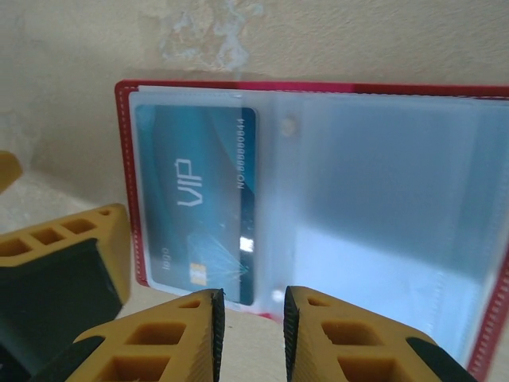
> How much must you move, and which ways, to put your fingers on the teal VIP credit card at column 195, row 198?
left 2.6 centimetres; up 0.8 centimetres; forward 5.0 centimetres
